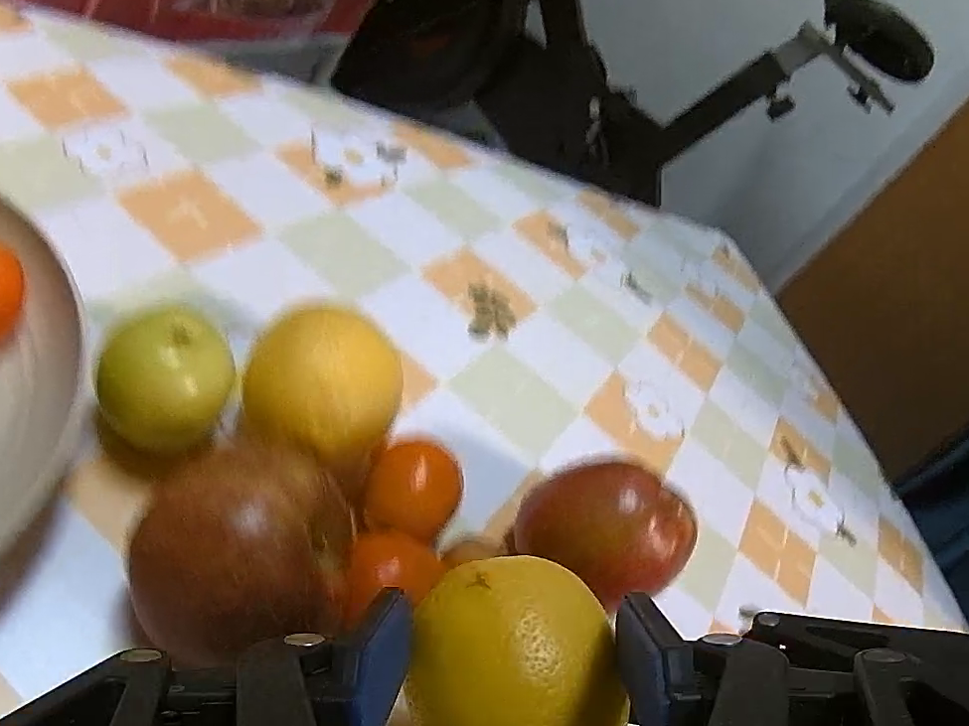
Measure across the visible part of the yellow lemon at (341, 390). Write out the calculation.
Physical size ~ 5.2 cm
Edges: (254, 345), (393, 418)
Size in pixels = sqrt((393 - 254)**2 + (418 - 345)**2) = 157 px
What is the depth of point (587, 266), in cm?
47.6
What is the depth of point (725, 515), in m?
0.382
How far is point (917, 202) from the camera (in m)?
0.790
